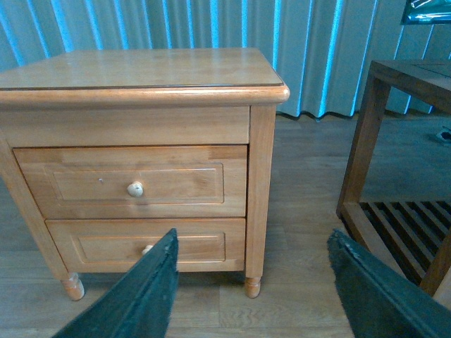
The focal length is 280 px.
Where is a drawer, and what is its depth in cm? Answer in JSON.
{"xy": [185, 181], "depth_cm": 47.4}
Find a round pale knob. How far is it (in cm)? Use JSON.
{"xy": [135, 189], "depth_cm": 45.9}
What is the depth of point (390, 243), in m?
0.73
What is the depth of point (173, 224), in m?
0.53
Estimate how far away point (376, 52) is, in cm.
147.5
